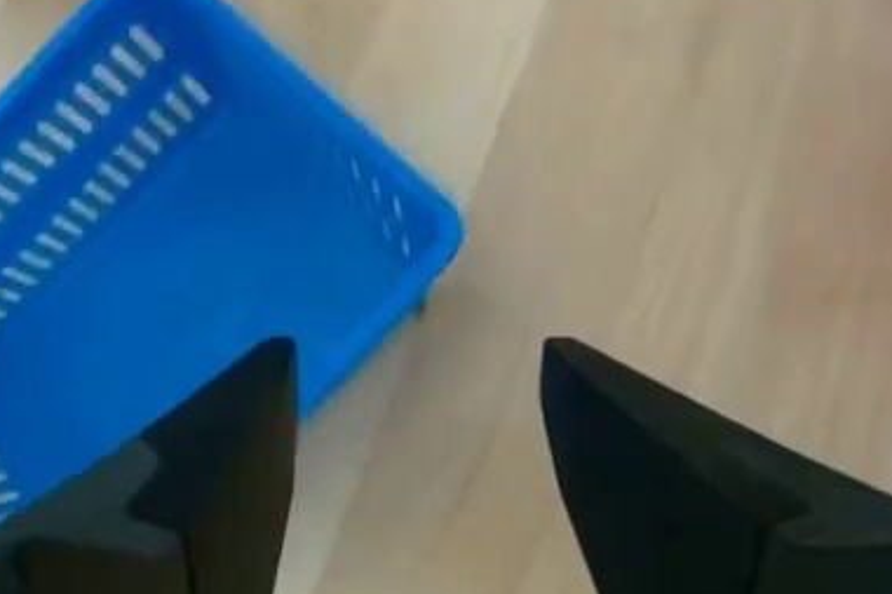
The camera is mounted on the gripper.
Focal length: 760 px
- remaining gripper advance to the blue basket at column 165, row 214: 5in.
- the blue basket at column 165, row 214 left or right of hand: Left.
